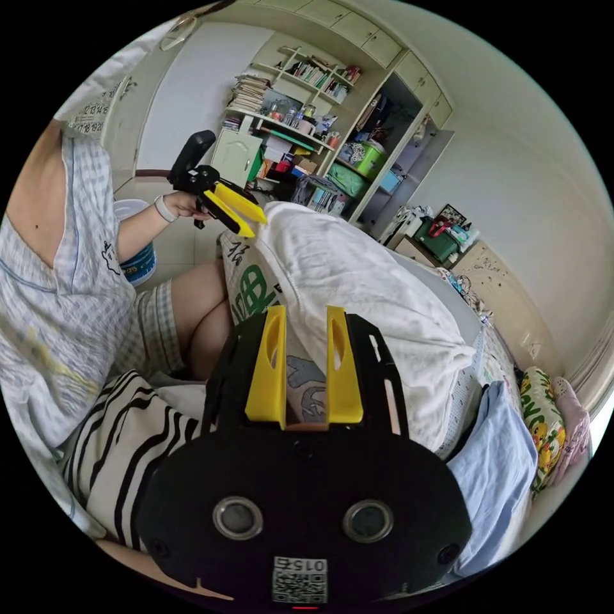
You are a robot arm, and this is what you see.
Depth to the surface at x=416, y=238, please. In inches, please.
87.6 in.

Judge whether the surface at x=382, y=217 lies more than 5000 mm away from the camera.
No.

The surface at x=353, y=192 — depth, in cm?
245.6 cm.

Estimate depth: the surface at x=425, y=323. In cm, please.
28.9 cm.

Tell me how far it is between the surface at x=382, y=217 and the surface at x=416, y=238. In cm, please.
101.0 cm.

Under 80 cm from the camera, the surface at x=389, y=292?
Yes.

